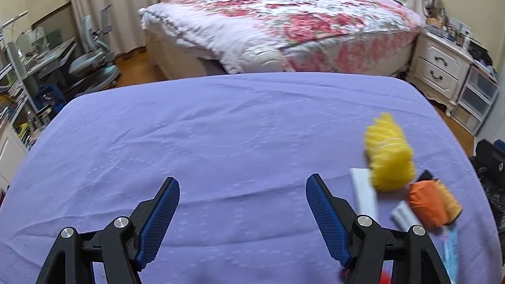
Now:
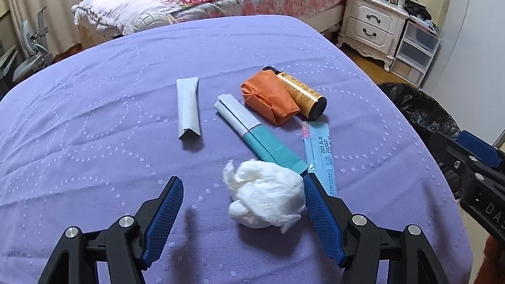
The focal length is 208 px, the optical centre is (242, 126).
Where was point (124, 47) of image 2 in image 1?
[250, 95]
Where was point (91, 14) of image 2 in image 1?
[167, 24]
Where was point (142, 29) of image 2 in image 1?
[256, 68]
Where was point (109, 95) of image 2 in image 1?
[262, 175]
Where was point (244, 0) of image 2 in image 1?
[342, 41]
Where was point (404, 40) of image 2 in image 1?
[467, 86]
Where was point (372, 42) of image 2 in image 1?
[438, 85]
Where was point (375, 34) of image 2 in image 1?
[441, 77]
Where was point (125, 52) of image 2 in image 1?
[255, 103]
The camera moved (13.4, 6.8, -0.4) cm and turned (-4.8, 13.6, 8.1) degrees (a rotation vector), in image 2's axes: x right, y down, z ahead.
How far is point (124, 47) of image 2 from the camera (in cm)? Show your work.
Match in image 1: (250, 95)
Lens distortion: too large to triangulate
Depth by eye ≈ 29.3 cm
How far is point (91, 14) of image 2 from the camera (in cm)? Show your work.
Match in image 1: (167, 24)
Lens distortion: too large to triangulate
Depth by eye ≈ 69.8 cm
